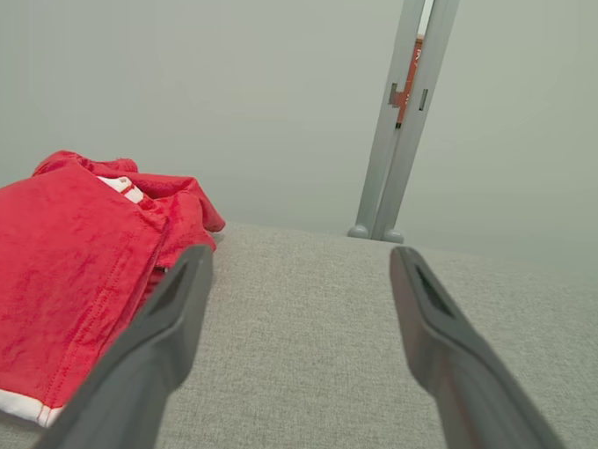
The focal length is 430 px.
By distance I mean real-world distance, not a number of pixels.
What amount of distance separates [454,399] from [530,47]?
762mm

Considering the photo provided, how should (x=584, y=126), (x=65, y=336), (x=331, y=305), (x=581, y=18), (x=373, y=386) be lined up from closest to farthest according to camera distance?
(x=65, y=336) < (x=373, y=386) < (x=331, y=305) < (x=581, y=18) < (x=584, y=126)

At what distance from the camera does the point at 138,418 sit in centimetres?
6.7

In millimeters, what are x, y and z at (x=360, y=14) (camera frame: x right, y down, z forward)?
(94, -321, 664)

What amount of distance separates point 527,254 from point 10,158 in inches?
38.79

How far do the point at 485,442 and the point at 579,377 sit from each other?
1.077 feet

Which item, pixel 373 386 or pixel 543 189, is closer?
pixel 373 386

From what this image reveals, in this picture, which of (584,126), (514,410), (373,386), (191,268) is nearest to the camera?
(514,410)

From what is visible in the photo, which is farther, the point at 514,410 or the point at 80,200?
the point at 80,200

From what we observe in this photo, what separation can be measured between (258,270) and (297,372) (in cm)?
12.5

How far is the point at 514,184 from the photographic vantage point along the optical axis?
2.559 ft

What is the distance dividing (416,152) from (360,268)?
399 mm

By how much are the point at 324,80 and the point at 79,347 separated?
57.2 centimetres

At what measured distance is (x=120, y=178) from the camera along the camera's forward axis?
342 mm

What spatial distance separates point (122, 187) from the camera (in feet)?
1.062

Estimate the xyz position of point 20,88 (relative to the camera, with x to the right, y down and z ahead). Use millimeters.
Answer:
(-465, -228, 704)

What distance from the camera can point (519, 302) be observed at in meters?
0.408

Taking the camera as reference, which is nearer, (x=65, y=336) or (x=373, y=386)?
(x=65, y=336)

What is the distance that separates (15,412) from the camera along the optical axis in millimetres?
217

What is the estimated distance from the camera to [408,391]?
0.933 ft

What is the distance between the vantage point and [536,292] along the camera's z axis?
0.432m

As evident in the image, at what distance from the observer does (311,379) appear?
0.930 ft

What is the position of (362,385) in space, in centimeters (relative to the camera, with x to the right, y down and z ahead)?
(4.3, 10.7, 28.4)
